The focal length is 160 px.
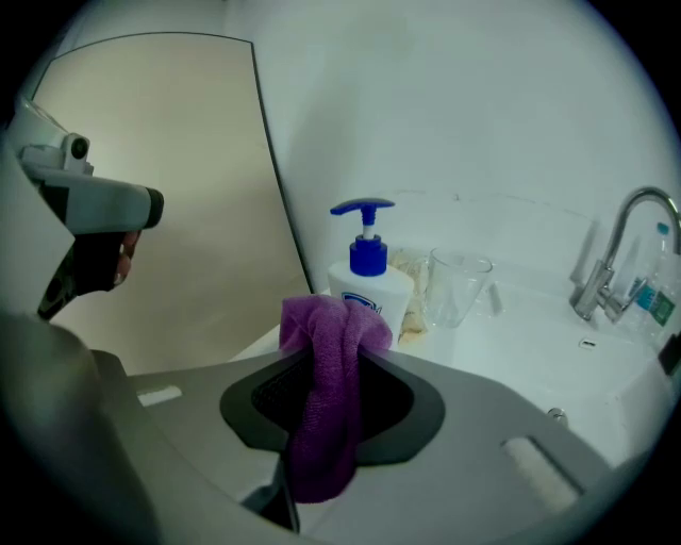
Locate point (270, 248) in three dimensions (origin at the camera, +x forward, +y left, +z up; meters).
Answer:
(0.527, 0.244, 0.077)

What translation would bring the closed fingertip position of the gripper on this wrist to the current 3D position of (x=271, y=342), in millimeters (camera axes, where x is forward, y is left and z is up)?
(79, 81, -38)

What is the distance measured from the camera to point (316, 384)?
9.1cm

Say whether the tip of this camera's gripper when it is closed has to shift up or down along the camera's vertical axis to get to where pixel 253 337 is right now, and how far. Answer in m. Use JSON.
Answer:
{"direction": "down", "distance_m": 0.185}

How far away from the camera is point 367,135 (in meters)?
0.311

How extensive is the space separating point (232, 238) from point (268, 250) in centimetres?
12.5

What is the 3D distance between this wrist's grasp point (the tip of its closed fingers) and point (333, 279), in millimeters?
57

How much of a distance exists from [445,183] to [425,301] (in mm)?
241

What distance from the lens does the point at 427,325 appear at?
21.2 cm

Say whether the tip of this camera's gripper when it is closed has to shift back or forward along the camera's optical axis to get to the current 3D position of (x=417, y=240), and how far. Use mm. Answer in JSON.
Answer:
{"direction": "forward", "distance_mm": 244}

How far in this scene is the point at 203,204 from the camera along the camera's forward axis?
364mm

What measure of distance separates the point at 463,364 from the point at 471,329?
6.6 cm

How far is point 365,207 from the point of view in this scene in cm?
10.7

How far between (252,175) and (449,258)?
0.603 metres

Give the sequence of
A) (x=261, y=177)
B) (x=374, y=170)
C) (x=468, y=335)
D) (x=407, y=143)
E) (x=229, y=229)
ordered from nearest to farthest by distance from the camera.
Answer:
(x=468, y=335), (x=407, y=143), (x=374, y=170), (x=229, y=229), (x=261, y=177)

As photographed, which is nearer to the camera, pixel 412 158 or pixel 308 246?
pixel 412 158

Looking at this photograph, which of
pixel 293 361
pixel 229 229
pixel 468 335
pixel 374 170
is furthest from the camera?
pixel 229 229

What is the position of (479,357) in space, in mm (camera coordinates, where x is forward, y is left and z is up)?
(156, -180, -113)

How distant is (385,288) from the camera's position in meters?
0.119

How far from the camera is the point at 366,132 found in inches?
12.16

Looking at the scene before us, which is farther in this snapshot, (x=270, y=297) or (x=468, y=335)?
(x=270, y=297)

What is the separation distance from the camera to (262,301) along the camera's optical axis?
0.521 m

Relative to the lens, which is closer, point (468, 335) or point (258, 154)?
point (468, 335)

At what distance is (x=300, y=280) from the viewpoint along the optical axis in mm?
623

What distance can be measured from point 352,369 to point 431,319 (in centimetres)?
17.8

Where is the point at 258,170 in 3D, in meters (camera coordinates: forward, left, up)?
(0.459, 0.282, 0.339)

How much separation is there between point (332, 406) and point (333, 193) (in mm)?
465
